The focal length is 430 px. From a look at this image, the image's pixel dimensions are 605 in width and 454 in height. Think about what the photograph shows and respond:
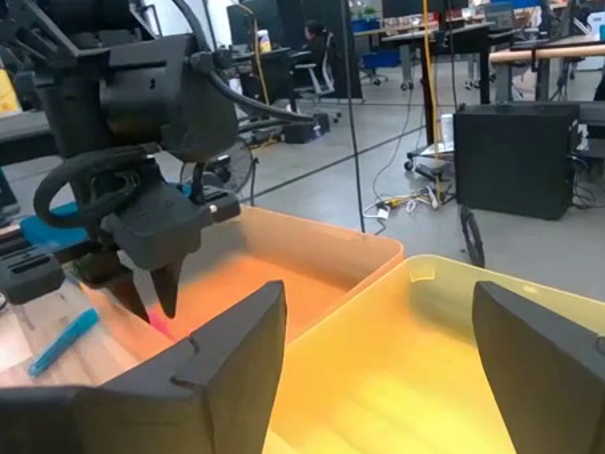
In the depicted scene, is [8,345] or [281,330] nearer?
[281,330]

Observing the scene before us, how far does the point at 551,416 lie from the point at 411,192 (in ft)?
9.838

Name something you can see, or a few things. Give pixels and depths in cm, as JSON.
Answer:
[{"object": "orange tray", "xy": [319, 270], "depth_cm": 43.2}]

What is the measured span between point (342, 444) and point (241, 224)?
29.4cm

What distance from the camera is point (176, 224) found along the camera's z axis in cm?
29.8

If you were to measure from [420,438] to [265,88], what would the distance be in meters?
5.160

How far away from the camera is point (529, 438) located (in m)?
0.077

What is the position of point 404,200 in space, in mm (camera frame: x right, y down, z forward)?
(681, -176, 2800)

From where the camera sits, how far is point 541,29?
255.7cm

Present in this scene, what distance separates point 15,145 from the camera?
0.910 m

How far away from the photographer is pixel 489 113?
7.228ft

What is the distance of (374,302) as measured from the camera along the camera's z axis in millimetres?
311

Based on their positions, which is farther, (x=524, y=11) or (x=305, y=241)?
(x=524, y=11)

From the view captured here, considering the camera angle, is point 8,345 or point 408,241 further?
point 408,241

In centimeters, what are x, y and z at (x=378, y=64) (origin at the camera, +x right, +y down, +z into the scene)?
(108.0, -229.2, 600.0)

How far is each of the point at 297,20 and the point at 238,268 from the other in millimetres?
5081

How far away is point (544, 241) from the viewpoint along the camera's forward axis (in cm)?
205.2

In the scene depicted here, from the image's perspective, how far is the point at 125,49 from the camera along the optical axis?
0.916ft
